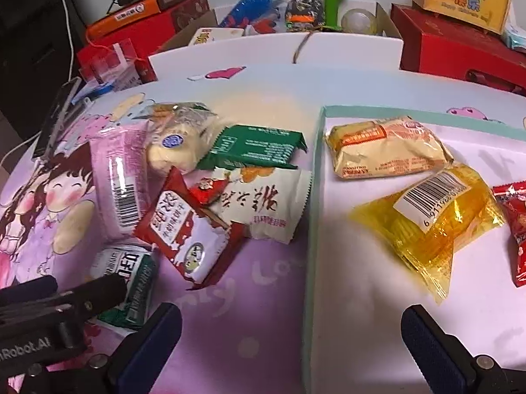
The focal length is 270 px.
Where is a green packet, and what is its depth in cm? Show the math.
Location: (240, 146)
Edge pixels: (212, 147), (306, 146)
Span in pixels = √((306 - 212)² + (147 - 146)²) = 94 px
Real span ≈ 7.9 cm
Distance = focal length × real span / span in pixels = 270 × 7.9 / 94 = 22.7 cm
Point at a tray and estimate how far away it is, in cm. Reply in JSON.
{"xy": [360, 369], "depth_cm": 13.7}
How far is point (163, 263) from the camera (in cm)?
18.5
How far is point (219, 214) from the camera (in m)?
0.192
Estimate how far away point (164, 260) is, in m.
0.186
